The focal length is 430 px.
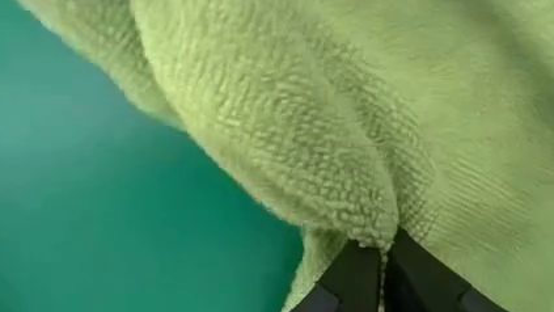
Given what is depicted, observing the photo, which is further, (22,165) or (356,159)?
(22,165)

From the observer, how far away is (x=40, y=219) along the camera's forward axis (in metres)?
0.123

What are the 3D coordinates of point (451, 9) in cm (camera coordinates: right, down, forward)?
(4.1, -3.4, 9.7)

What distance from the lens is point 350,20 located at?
97mm

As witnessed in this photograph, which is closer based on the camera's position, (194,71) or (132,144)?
(194,71)

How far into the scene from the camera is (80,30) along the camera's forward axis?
0.100 meters

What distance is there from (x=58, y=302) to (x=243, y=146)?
0.080 m

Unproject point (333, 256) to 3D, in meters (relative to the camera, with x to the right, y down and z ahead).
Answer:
(0.014, 0.024, 0.101)

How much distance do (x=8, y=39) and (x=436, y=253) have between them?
0.120 meters

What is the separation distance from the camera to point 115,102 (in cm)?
11.6

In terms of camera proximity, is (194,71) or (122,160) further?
(122,160)

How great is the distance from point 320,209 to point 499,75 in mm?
55

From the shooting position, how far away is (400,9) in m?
0.097

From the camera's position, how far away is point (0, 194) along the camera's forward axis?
12.2cm

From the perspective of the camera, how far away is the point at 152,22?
96mm

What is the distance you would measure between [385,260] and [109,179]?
77 mm

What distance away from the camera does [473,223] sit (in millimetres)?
104

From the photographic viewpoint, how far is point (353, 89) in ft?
0.319

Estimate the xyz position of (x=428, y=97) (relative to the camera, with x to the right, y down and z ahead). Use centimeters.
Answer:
(3.7, -1.4, 10.0)

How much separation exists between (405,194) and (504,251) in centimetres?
3.5
